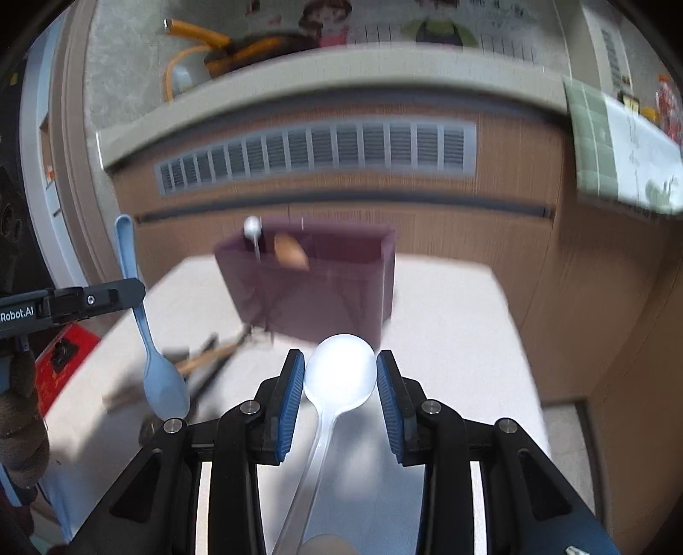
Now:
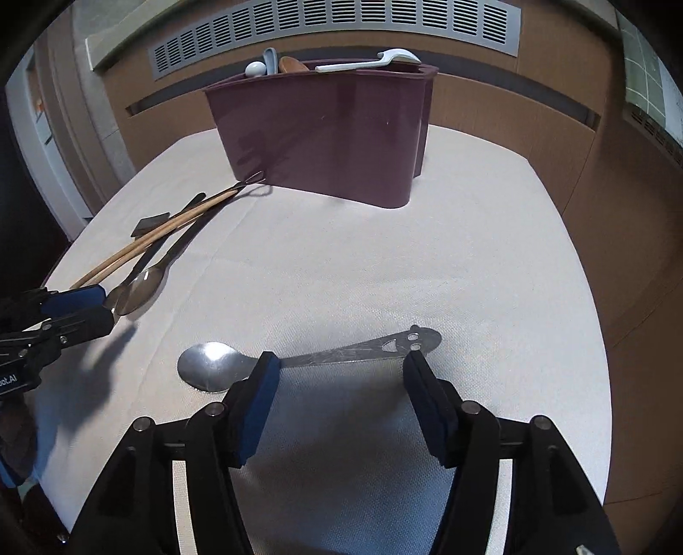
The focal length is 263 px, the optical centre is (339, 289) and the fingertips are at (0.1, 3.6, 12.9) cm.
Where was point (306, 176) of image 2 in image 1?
[298, 327]
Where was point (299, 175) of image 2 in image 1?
[292, 326]
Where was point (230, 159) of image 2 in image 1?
[234, 301]
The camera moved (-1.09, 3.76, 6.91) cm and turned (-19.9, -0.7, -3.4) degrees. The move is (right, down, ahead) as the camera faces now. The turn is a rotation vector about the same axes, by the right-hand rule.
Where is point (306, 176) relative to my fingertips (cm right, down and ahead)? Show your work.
Match in image 1: (298, 327)
Lens distortion: too large to triangulate
Depth by eye ≈ 19.9 cm
Right of the camera ≈ -2.7 cm
Down from the camera ≈ -9.1 cm
Offset = (right, down, depth) − fingertips = (-2.7, -9.1, 19.9) − (0.1, 3.6, 12.9) = (-2.8, -12.7, 7.0) cm
Between the fingers? no
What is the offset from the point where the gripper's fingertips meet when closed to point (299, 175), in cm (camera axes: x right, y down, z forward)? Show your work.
Match in image 1: (292, 326)
Lens distortion: too large to triangulate
Depth by eye ≈ 20.0 cm
Right of the camera ≈ -3.3 cm
Down from the camera ≈ -9.3 cm
Offset = (right, down, depth) − fingertips = (-3.3, -9.3, 20.0) − (0.1, 3.6, 12.9) = (-3.4, -12.9, 7.1) cm
Between the fingers? no
